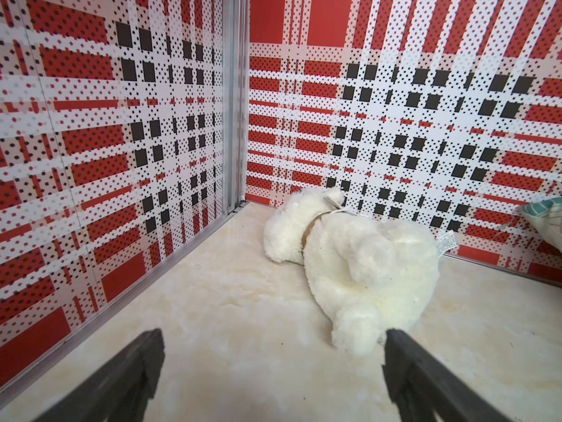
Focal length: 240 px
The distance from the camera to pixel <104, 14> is 23.3 centimeters.
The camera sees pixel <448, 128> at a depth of 41.6 centimeters.
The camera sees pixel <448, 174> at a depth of 44.5 centimeters.
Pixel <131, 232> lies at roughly 32.3 centimeters from the camera.
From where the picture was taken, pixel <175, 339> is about 24.0 centimeters away.
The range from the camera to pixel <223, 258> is 36.9 centimeters.
